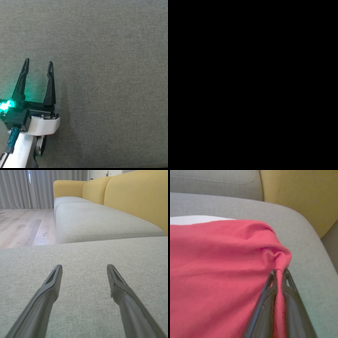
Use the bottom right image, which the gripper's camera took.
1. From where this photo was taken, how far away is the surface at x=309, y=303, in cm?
around 14.3 centimeters
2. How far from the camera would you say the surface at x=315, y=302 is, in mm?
around 146 millimeters
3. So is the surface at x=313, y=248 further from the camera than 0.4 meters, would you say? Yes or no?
no
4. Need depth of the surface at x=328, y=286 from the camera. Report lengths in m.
around 0.171 meters
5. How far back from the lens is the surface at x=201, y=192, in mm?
around 377 millimeters
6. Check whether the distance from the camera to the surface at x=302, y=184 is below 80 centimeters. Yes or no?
yes
